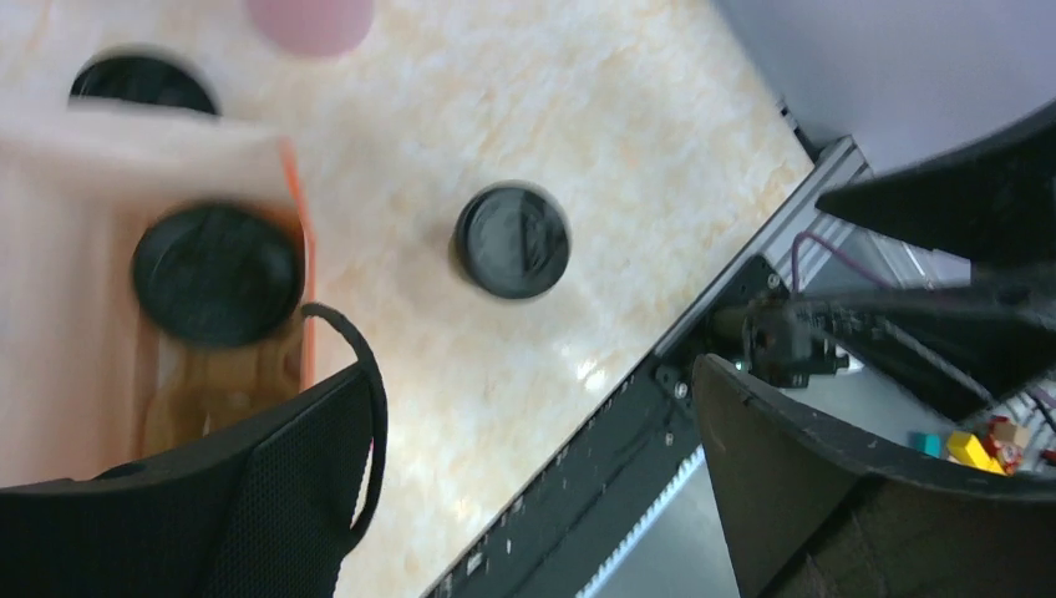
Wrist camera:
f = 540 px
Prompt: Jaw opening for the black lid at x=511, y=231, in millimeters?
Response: I'd put it at 86 millimeters.

